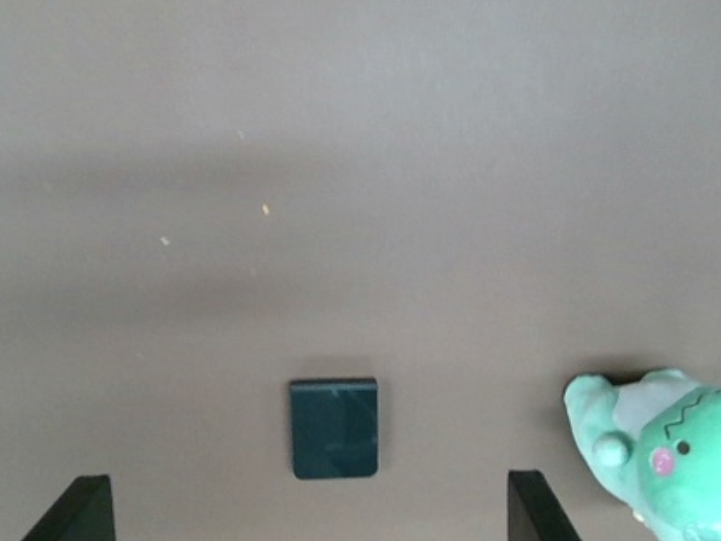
### How far do you reckon pixel (x=410, y=139) is from the spot at (x=334, y=427) in centimetres?
24 cm

### If I'm looking through this camera, how far away is pixel (x=177, y=458) in centimetres?
57 cm

### Distance of the spot at (x=334, y=427) from the lens in centimetres?
55 cm

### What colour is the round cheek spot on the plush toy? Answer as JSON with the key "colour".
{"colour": "pink"}

### So how far away from us is pixel (x=410, y=139) in this picture in centimetres?
51 cm

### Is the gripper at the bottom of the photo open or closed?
The gripper is open.

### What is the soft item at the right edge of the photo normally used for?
Playing with or cuddling

